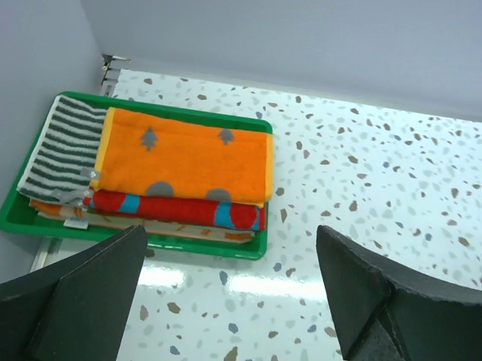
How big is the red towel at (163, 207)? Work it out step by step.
Real size ≈ 25.0 cm
Opposite edges: (84, 199), (264, 219)
Apparent size = √((264 - 84)² + (219 - 199)²) = 181 px
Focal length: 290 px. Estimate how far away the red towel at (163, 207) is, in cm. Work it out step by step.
Distance = focal length × real size / apparent size = 290 × 25.0 / 181 = 40.1 cm
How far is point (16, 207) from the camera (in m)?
0.408
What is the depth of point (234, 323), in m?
0.433
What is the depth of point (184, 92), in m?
0.606
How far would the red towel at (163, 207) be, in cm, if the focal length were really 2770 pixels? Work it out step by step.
Distance = focal length × real size / apparent size = 2770 × 25.0 / 181 = 382.6 cm
